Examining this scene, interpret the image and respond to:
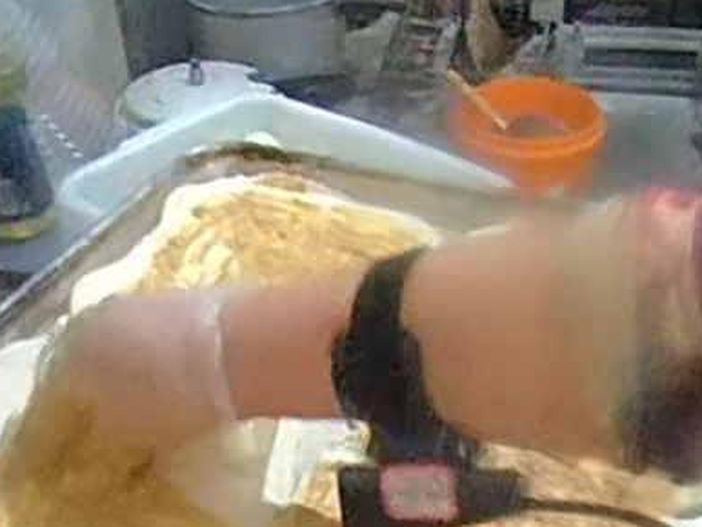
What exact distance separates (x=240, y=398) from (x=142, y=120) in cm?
139.8

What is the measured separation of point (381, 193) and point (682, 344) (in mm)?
399

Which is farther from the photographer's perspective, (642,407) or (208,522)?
(208,522)

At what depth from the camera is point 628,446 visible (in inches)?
13.83

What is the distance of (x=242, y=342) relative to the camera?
0.41m

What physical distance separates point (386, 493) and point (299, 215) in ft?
0.99

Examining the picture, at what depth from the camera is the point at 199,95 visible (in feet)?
5.74

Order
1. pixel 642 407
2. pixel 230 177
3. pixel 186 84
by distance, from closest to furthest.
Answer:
pixel 642 407, pixel 230 177, pixel 186 84

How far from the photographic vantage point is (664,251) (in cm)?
33.2

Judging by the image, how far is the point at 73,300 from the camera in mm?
610

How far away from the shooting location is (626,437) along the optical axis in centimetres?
34.8

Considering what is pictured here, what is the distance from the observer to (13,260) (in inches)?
41.08

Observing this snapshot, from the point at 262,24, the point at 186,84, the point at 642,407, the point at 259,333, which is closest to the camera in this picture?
the point at 642,407

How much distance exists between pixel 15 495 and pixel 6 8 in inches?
36.17

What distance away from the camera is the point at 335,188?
0.70 meters

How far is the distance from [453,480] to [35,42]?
3.442 ft

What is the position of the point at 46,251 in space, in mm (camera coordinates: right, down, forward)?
(-304, -12, 1050)

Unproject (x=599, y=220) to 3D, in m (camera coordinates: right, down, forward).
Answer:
(0.083, -0.014, 0.354)

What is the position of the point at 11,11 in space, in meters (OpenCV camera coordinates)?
(-0.409, -0.304, 1.259)

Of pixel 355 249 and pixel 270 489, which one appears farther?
pixel 355 249

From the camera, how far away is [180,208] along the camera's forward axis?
0.69 m

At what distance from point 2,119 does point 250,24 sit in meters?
1.31
